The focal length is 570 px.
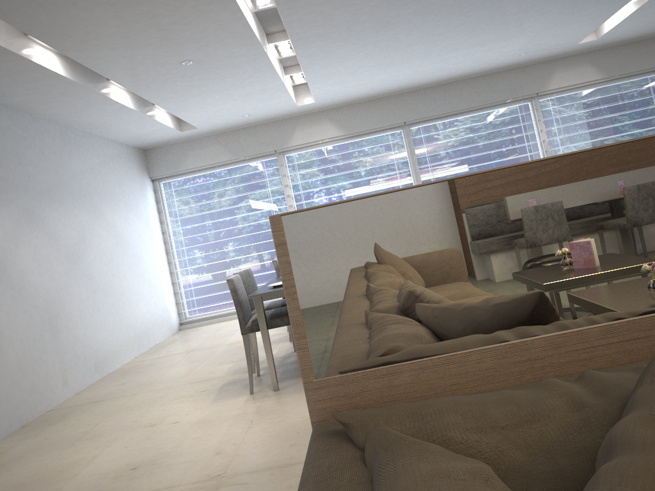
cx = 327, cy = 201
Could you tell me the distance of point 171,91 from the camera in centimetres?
528

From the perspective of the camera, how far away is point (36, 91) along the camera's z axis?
179 inches

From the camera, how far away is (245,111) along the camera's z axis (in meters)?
6.72

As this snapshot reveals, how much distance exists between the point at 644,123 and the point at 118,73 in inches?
259

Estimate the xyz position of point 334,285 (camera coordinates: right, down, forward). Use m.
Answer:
(0.01, 0.16, 1.07)

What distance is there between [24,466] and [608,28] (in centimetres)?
688

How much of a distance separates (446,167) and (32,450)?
5747 mm

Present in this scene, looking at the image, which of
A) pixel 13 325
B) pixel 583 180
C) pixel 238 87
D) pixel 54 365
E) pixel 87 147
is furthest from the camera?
pixel 87 147

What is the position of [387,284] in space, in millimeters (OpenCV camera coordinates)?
(113, 158, 1067)

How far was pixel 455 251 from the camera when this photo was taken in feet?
3.48

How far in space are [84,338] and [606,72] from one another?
273 inches

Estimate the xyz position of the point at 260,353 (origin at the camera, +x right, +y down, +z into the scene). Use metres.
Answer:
(-0.58, 1.33, 4.94)

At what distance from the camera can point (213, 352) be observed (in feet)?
17.9

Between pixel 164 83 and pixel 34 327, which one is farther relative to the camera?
pixel 164 83

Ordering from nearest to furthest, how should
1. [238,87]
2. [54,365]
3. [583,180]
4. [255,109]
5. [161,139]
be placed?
[583,180] < [54,365] < [238,87] < [255,109] < [161,139]

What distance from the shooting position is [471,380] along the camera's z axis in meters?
1.05

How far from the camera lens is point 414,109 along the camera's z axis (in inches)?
296

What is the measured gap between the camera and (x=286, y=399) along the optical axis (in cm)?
339

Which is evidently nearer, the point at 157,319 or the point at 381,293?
the point at 381,293

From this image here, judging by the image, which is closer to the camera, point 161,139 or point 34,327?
point 34,327

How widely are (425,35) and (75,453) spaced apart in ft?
14.0

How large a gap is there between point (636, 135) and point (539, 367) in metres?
7.53

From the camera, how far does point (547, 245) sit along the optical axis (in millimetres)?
1052
